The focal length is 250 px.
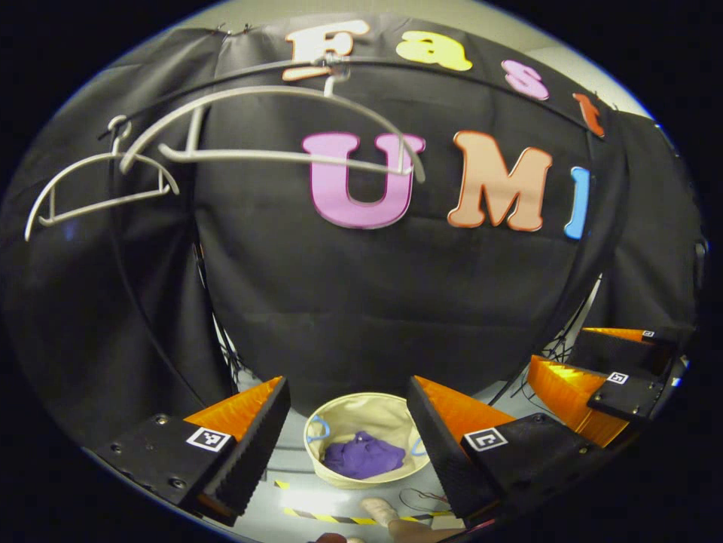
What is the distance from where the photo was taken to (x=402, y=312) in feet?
2.277

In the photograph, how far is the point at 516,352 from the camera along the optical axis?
2.433 ft

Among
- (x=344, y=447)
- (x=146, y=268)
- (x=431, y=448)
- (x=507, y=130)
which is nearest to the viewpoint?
(x=431, y=448)

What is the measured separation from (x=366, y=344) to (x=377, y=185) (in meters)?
0.537

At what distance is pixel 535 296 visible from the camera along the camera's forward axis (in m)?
0.656

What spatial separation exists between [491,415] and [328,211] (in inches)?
23.25

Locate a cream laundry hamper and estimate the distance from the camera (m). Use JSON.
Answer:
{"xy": [351, 421], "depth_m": 0.654}

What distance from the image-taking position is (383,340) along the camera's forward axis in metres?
0.735

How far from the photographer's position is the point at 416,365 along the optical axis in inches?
31.54

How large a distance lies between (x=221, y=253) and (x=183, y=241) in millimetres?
125

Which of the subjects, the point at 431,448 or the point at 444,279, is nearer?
the point at 431,448

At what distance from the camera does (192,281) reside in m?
0.580

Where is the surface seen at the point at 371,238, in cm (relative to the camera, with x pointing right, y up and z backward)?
(2.7, 9.6, -61.2)

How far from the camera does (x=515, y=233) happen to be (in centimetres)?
58.6

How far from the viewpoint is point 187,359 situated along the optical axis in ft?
1.773

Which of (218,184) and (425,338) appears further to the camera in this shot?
(425,338)

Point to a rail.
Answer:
[471, 75]

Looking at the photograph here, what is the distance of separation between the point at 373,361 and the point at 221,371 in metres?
0.547

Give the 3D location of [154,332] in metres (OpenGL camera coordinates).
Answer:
(-0.482, -0.161, -0.389)
